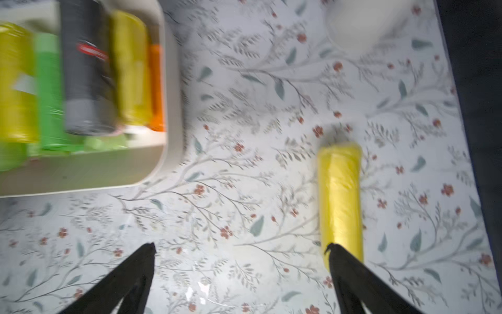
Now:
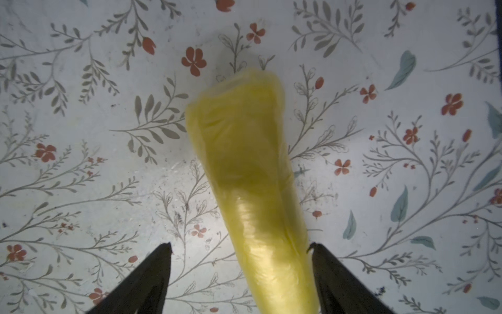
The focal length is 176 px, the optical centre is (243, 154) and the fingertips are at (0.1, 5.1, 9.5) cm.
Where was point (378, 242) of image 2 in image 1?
[401, 262]
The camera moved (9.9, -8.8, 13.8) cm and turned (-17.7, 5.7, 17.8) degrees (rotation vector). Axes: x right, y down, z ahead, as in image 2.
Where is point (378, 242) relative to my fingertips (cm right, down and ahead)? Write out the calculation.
Same point in image 1: (401, 262)
Lens distortion: small
Without the rotation = (401, 262) rotated by (17.7, -5.7, -17.8) degrees = (374, 152)
Parallax in y = 152 - 242 = -90 px
Pixels from centre = 152 - 154 = -2 px
Depth = (focal length × move down - pixels from centre × move ahead) / parallax = (176 × (-8.8) - (-2) × 13.8) / (-90) = (-1548.8 - (-27.6)) / (-90) = -1521.2 / (-90) = 16.9 cm
Right of the camera ≈ 13.1 cm
Down from the camera ≈ 7.9 cm
Offset = (right, down, depth) - fingertips = (13.1, 7.9, 16.9) - (0.1, 5.1, 9.5) = (13.0, 2.8, 7.4) cm
Between the fingers? no
